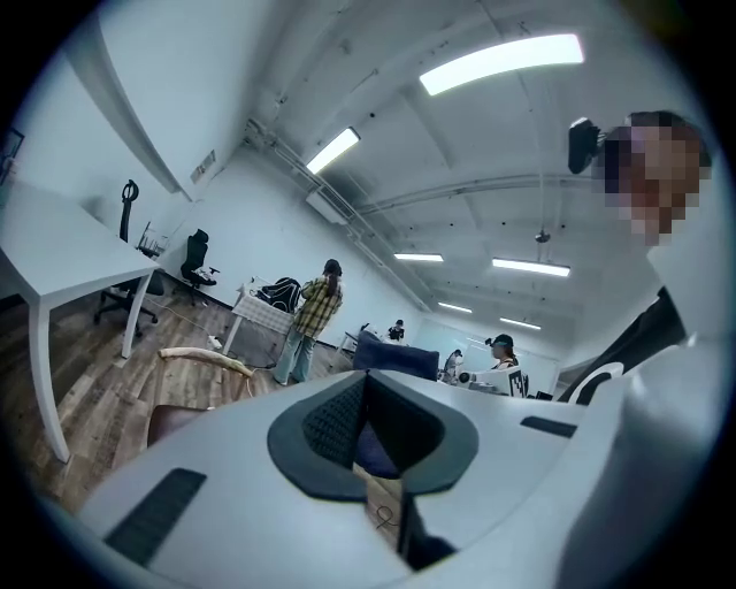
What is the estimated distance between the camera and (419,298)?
5880 millimetres

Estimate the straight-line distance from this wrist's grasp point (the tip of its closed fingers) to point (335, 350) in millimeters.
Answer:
4868

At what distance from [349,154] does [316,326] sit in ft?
9.121

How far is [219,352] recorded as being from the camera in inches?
61.23

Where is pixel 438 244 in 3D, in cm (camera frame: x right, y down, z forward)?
(183.9, -114.0, 405.6)

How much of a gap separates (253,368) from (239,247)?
2.417m

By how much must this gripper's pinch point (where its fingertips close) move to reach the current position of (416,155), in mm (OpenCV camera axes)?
(740, -1990, 1966)

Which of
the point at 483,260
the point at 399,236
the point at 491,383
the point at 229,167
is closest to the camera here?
the point at 491,383

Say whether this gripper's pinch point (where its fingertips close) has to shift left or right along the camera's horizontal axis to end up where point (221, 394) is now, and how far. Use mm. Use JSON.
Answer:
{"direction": "left", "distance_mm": 1174}

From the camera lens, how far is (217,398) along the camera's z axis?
0.973m

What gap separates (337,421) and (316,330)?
1911 millimetres

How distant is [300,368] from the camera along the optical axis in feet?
6.455

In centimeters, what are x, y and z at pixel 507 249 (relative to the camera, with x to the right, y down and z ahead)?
(298.2, -85.8, 297.3)

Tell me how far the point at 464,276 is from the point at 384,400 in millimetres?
5513

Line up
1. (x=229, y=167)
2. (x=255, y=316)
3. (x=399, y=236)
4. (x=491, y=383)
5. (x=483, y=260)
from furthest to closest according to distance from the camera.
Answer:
1. (x=399, y=236)
2. (x=483, y=260)
3. (x=229, y=167)
4. (x=255, y=316)
5. (x=491, y=383)

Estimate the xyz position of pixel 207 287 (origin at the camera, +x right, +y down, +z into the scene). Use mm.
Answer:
(-3022, -58, 2658)

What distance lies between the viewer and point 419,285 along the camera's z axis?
19.156 feet

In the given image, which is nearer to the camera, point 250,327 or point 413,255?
point 250,327

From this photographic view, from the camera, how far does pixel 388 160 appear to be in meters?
2.352

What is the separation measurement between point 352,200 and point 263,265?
240.9 cm

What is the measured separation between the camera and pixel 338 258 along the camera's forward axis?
14.199 feet

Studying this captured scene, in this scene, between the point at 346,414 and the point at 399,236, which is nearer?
the point at 346,414

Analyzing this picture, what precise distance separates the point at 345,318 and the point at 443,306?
3504 mm

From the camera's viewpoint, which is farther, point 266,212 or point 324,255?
point 324,255

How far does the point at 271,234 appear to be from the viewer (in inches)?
128.72

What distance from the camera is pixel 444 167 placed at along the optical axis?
6.734 ft

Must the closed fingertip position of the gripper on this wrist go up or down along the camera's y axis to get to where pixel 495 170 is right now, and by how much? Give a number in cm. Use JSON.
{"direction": "up", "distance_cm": 162.3}
